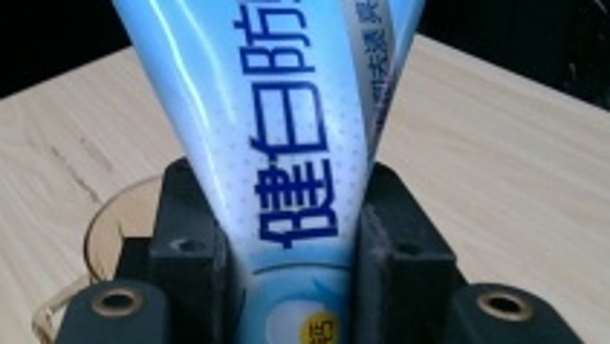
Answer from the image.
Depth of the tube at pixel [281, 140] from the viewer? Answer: The range from the camera to the tube at pixel [281, 140] is 8.5 centimetres.
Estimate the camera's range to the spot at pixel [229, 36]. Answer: In camera coordinates, the spot at pixel [229, 36] has a depth of 8.6 centimetres.
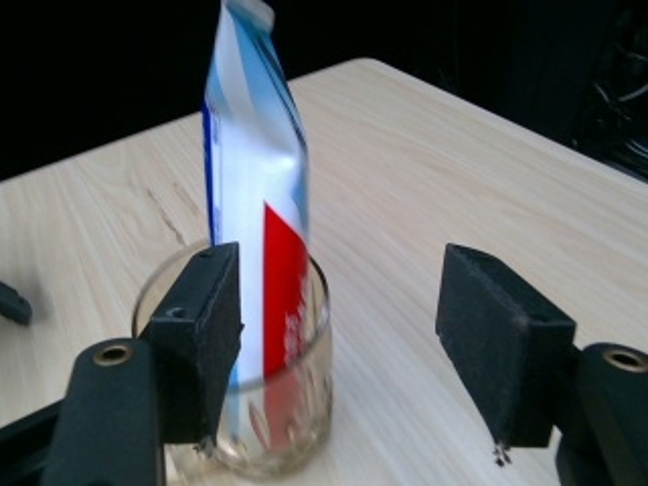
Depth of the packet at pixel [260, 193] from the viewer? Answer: The range from the camera to the packet at pixel [260, 193] is 15.5 centimetres.
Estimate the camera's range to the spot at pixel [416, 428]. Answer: In camera coordinates, the spot at pixel [416, 428] has a depth of 23.0 centimetres.
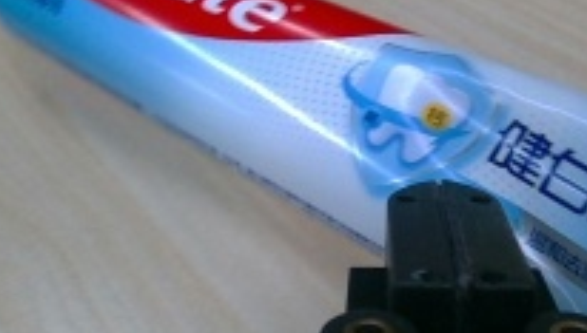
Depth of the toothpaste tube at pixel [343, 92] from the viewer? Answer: The range from the camera to the toothpaste tube at pixel [343, 92] is 11.8 centimetres.
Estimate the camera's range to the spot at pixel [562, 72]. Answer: In camera coordinates, the spot at pixel [562, 72] has a depth of 14.1 centimetres.
